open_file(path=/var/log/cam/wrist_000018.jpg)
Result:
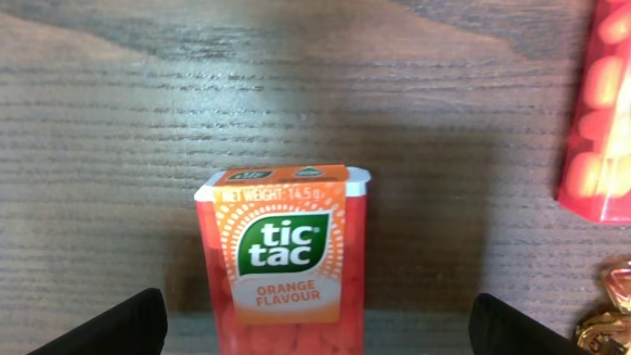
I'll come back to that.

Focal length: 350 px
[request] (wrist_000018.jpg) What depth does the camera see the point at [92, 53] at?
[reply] 8.4 cm from the camera.
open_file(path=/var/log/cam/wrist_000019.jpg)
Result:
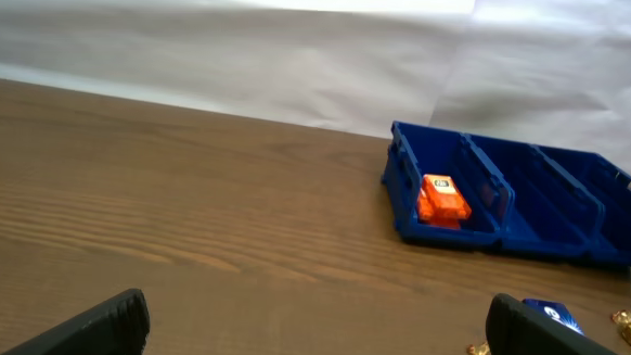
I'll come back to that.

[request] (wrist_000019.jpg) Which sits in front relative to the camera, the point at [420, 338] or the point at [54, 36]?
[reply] The point at [420, 338], by the look of it.
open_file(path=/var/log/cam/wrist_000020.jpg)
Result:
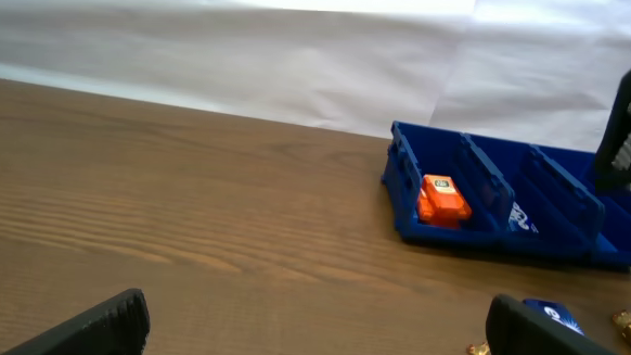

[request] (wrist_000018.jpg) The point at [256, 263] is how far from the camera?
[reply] The camera is 7.9 cm from the point at [256, 263].
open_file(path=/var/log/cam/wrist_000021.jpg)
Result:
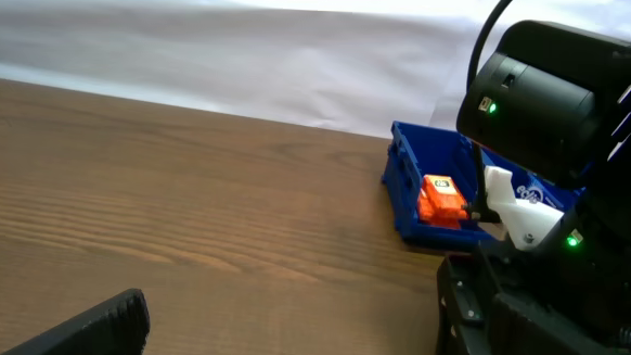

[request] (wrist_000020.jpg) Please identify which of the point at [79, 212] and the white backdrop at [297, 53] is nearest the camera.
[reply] It's the point at [79, 212].
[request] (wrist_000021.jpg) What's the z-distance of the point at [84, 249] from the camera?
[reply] I'd say 31.1 cm.
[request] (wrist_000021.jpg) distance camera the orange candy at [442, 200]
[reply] About 39.6 cm from the camera.
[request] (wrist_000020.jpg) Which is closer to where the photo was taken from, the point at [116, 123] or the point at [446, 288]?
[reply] The point at [446, 288] is in front.
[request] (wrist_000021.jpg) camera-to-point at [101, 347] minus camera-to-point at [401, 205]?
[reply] Approximately -32.4 cm.
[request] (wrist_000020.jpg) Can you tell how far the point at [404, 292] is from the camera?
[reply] That's 32.9 cm.
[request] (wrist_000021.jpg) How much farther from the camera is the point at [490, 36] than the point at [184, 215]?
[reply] The point at [490, 36] is farther by 16.7 cm.
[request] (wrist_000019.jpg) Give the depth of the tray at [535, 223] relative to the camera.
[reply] 44.8 cm or so.
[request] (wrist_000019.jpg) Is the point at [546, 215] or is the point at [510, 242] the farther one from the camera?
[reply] Farther: the point at [546, 215]
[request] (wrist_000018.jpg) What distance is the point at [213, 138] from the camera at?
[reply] Estimated at 8.9 cm.
